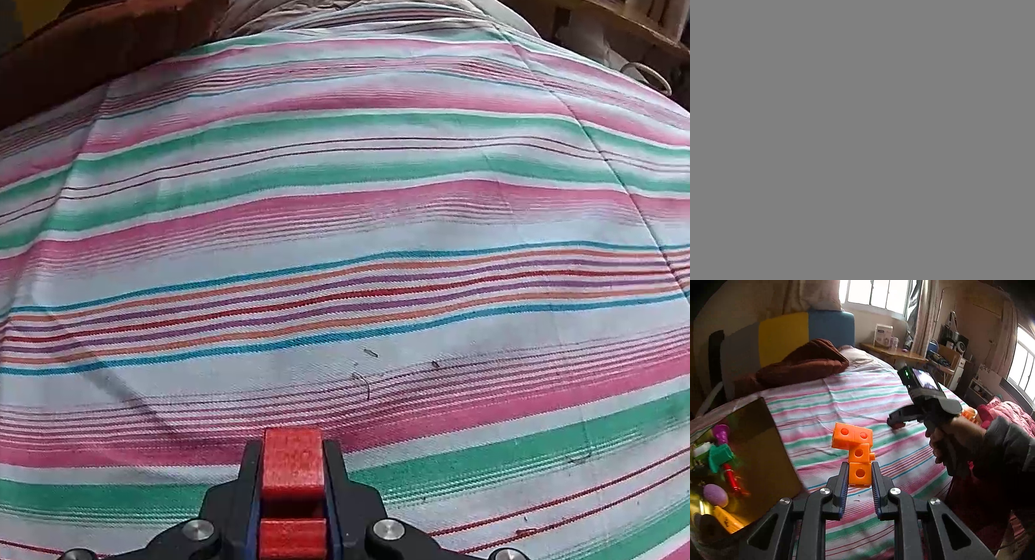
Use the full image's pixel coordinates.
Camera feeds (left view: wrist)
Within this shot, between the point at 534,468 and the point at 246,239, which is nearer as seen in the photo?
the point at 534,468

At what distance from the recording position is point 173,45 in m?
0.24

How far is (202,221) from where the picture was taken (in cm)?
16.6

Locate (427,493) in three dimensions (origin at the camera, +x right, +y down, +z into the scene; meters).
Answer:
(0.027, 0.063, 0.107)

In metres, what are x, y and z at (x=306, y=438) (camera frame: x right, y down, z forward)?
(-0.010, 0.041, 0.098)

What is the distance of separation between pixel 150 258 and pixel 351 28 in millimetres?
270

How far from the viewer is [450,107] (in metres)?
0.22

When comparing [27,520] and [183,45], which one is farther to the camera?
[183,45]

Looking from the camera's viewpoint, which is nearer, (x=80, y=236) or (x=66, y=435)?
(x=66, y=435)

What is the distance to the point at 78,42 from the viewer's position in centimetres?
21.2

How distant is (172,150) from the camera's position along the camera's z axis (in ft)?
0.64

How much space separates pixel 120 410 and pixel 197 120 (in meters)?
0.17

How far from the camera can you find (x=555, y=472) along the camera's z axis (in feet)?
0.36

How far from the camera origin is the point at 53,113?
0.24 metres

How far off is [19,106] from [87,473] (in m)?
0.32

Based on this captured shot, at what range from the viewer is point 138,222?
16.7 centimetres

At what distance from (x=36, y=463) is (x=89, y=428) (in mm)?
28
